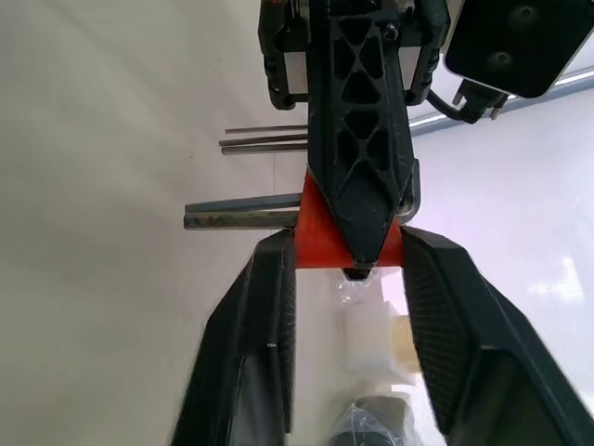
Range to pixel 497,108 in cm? 15.6 cm, roughly.
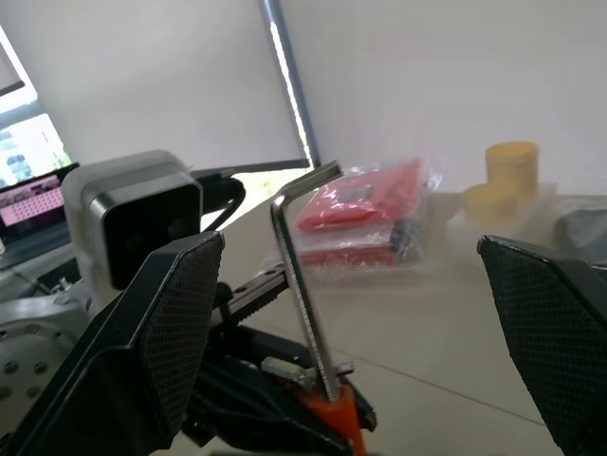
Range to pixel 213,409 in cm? 12.0 cm, roughly.
